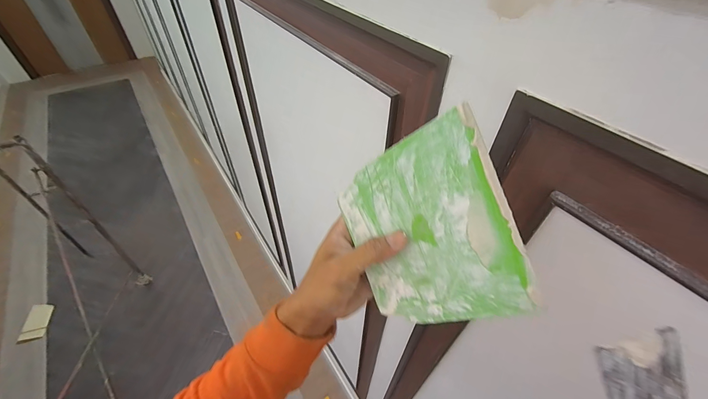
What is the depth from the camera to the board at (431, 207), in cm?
24.8
